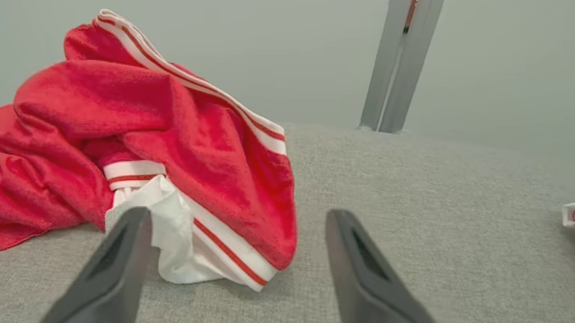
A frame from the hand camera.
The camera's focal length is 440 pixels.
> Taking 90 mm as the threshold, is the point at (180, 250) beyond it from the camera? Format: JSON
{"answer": true}
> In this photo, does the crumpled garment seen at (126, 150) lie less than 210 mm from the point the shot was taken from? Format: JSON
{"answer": false}
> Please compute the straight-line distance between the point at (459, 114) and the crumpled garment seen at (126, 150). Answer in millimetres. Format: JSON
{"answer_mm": 657}
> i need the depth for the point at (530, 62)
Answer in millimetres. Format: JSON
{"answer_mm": 756}
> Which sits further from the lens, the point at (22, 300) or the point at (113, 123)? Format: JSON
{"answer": "point at (113, 123)"}
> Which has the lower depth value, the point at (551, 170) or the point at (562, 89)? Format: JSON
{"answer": "point at (551, 170)"}
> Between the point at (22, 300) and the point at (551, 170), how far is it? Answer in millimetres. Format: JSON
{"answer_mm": 453}
